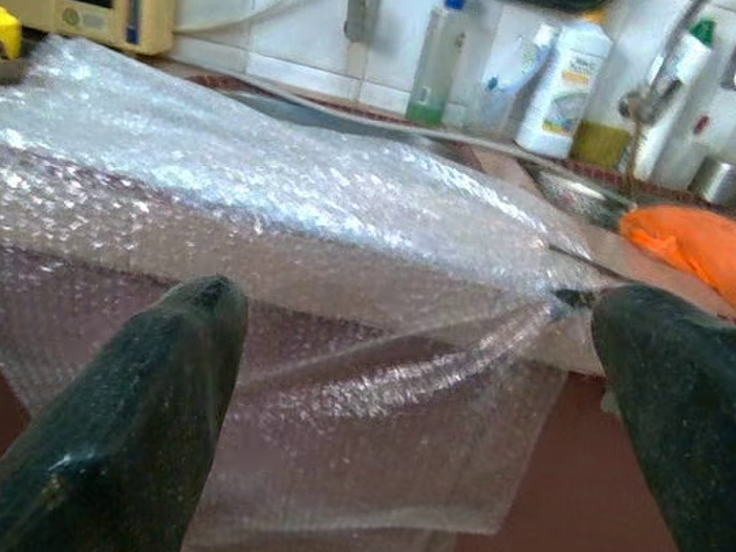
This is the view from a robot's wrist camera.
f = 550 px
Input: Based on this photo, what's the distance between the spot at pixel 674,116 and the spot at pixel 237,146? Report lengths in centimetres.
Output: Approximately 71.9 centimetres.
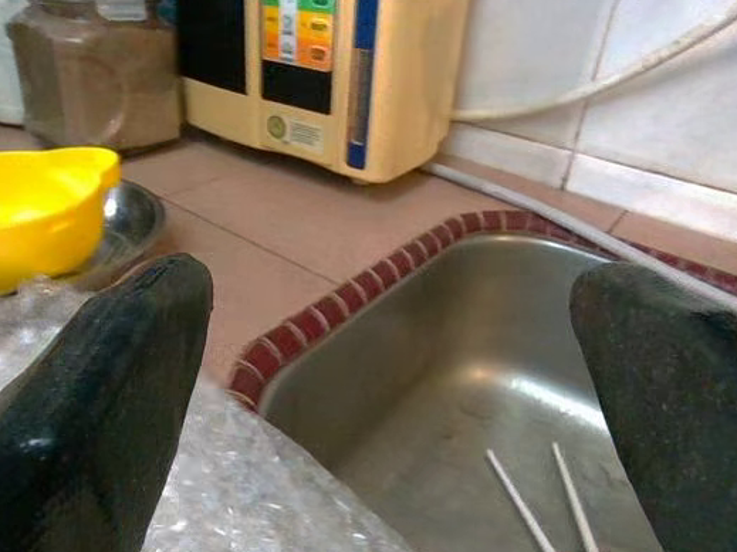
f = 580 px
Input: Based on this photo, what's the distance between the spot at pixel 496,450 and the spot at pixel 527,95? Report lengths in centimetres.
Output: Approximately 30.1 centimetres.
